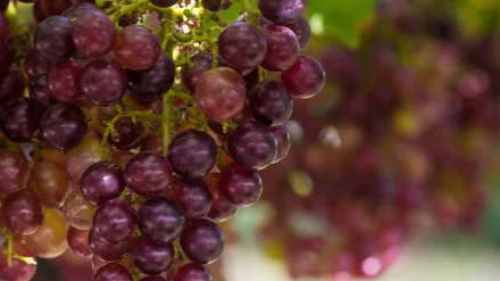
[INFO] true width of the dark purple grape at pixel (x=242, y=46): 0.017 m
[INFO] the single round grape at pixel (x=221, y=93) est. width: 0.017 m
